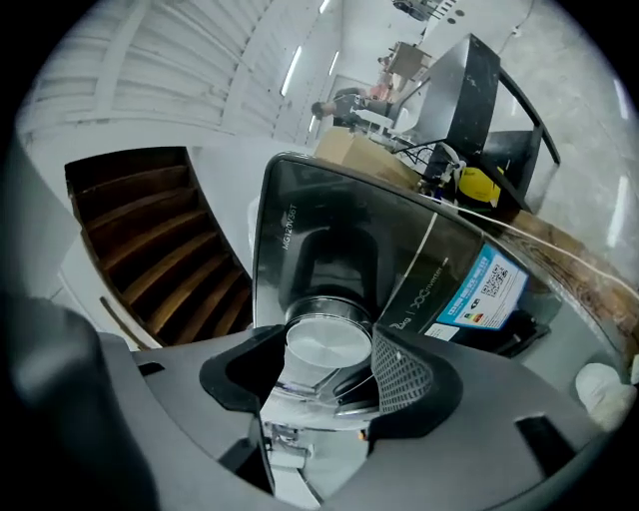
For this image, determine the depth of the dial near [327, 344]. (Unit: mm)
Around 93 mm.
distance from camera to the point at [458, 316] in mm?
Around 97 mm.
how far away is the point at [396, 237] from the camera in this shot
(Unit: mm)
Around 78 mm.
From the camera, how far is the point at [220, 141] in mm?
Around 1349 mm.
The point at [212, 160] is how far from the dial near [327, 344] in mm?
Around 1989 mm.
Which one is farther, camera-wise: the point at [225, 288] or the point at [318, 255]?
The point at [225, 288].
Find out if the point at [360, 235] is farther than 100 mm from the camera
Nope.
distance the point at [360, 235] and the point at [225, 288]
(Unit: mm)
Around 1763 mm.
